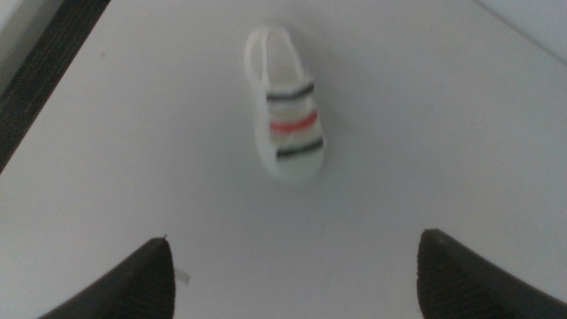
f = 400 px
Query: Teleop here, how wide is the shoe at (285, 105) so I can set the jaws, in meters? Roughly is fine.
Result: Around 0.05 m.
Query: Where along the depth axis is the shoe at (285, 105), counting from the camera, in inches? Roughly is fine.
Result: Around 13 in.
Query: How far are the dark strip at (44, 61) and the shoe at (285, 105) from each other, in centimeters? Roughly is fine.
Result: Around 20 cm.
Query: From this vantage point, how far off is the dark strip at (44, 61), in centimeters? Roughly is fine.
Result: Around 32 cm.
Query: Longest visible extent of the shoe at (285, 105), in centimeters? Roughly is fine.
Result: Around 14 cm.
